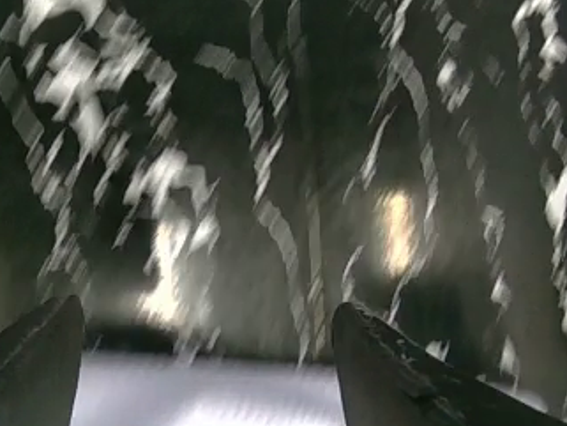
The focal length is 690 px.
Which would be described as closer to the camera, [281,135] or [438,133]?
[281,135]

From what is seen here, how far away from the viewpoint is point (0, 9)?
256 millimetres

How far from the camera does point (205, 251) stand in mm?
289

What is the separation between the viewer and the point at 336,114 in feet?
0.995

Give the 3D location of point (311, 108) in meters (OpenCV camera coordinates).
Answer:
(0.011, -0.044, 0.299)

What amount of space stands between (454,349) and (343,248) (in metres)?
0.076

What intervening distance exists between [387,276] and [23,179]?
16.4 centimetres

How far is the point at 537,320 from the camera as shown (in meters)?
0.345

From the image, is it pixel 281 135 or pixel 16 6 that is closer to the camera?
pixel 16 6

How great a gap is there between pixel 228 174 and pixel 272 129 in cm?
2.7

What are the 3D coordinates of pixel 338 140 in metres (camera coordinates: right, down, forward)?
(0.023, -0.031, 0.304)

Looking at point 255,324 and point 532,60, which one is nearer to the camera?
point 255,324

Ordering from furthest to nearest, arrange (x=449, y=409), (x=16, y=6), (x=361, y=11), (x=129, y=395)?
(x=361, y=11)
(x=129, y=395)
(x=16, y=6)
(x=449, y=409)

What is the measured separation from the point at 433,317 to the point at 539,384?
0.070 meters

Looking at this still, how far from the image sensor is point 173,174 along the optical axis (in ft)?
0.926

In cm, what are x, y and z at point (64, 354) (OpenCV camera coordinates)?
(-4.2, 2.7, 12.9)

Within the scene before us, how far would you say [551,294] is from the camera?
0.346 meters

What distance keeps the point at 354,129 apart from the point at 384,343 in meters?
0.198

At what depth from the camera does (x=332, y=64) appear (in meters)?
0.301

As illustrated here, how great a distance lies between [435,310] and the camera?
0.326 m

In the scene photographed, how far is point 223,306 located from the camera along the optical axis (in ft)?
0.962

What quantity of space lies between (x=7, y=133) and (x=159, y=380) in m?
0.119

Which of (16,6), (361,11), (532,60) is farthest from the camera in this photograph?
(532,60)
